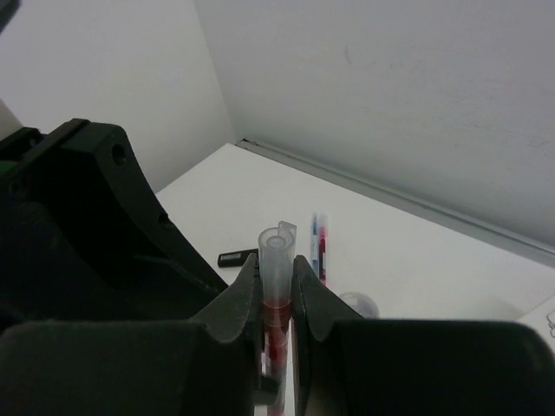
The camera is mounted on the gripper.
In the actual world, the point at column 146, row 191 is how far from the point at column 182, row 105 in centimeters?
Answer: 71.7
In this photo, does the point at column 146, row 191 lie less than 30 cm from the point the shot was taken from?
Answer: Yes.
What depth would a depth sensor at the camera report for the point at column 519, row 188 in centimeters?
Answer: 47.4
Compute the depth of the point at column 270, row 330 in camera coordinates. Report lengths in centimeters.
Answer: 12.3
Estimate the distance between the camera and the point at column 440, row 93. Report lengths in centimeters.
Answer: 47.5
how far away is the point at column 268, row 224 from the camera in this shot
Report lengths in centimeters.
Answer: 58.2
